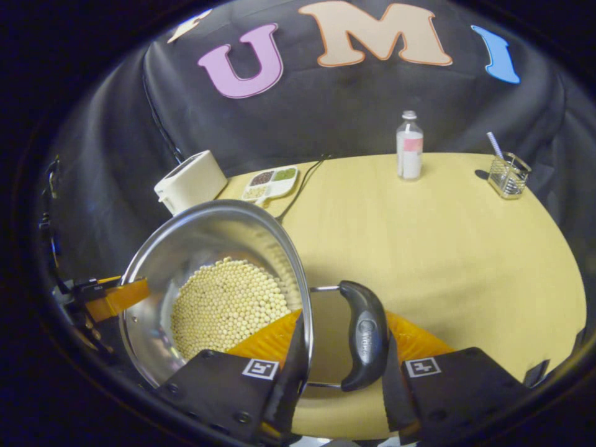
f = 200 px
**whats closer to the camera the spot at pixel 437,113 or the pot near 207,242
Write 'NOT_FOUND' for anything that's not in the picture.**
pot near 207,242

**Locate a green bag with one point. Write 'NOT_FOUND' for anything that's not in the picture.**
NOT_FOUND

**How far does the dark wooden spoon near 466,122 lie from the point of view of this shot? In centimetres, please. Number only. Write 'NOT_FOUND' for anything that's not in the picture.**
NOT_FOUND

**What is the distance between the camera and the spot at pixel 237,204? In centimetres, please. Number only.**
18.5

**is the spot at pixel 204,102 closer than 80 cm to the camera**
yep

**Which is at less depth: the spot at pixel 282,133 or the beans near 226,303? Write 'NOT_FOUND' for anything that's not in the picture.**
beans near 226,303

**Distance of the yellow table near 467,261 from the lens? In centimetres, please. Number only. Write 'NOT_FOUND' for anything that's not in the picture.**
23.9

